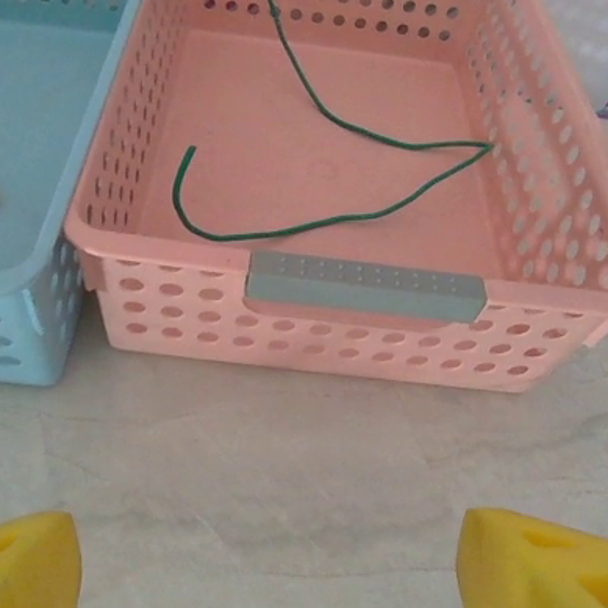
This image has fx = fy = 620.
Q1. After spinning the image a full circle, would the pink basket at (513, 266) lie left or right of centre?
a. right
b. left
A1. a

Q2. Would it be wrong to say the part of the pink basket at (513, 266) is in the right half of the picture?
a. no
b. yes
A2. a

